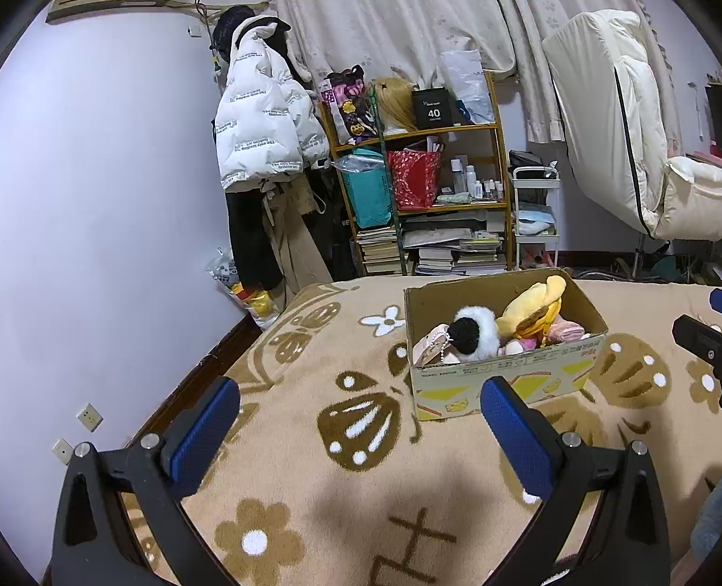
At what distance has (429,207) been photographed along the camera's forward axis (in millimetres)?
1118

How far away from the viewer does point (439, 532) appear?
0.204m

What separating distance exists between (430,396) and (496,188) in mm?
1061

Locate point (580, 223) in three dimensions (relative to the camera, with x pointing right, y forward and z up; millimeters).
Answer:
(1135, 1128, 364)

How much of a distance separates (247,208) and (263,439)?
0.959 meters

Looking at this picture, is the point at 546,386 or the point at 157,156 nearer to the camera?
the point at 546,386

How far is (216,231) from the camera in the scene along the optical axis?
1.214 m

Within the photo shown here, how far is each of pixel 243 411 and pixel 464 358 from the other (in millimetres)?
353

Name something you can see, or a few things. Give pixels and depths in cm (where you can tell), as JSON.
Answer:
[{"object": "yellow plush", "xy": [534, 310], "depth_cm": 30.0}, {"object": "beige patterned blanket", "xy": [342, 504], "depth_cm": 25.5}, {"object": "open cardboard box", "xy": [471, 376], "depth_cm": 27.3}, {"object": "purple wall", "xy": [110, 203]}, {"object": "wooden shelf", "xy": [457, 207], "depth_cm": 107.5}]

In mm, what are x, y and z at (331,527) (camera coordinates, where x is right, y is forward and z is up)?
(-32, 230, -253)

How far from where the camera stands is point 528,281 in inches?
14.34

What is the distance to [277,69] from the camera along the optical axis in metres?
0.849

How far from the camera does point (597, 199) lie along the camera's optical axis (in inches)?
29.72

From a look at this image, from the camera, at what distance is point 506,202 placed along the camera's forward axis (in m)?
1.003

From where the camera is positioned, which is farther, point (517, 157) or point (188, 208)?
point (188, 208)

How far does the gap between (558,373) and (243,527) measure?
0.418 meters

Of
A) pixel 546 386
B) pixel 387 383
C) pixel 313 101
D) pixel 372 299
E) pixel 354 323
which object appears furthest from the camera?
pixel 313 101

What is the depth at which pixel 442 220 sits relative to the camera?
1180 mm
